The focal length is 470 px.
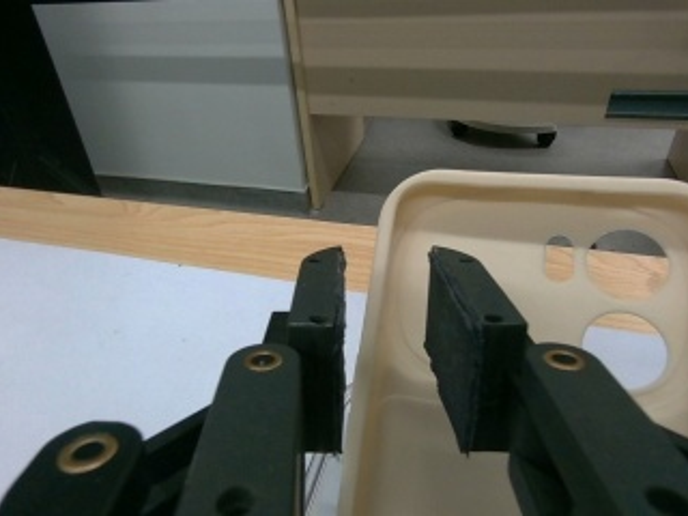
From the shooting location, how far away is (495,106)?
3.893ft

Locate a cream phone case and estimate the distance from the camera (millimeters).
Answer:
[495, 220], 123 millimeters

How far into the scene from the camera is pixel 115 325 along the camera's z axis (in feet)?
0.845

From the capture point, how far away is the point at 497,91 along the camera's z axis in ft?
3.814

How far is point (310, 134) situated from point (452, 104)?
0.418 metres

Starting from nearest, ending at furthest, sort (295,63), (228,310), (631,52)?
(228,310)
(631,52)
(295,63)

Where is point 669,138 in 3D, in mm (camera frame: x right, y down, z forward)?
(1225, -449, 1734)

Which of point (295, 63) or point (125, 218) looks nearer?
point (125, 218)

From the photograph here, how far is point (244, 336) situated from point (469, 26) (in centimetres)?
108.4

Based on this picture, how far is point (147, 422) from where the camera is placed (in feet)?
0.675

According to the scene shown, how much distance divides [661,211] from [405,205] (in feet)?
0.200

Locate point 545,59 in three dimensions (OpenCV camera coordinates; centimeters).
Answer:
(47.1, -46.6, 108.3)

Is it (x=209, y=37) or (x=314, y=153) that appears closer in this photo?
(x=209, y=37)

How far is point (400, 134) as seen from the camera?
194.2 cm

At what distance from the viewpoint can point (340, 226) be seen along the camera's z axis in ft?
1.169

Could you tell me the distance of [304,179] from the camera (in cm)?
147.0

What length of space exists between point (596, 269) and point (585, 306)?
0.196 metres

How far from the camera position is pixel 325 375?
0.258ft
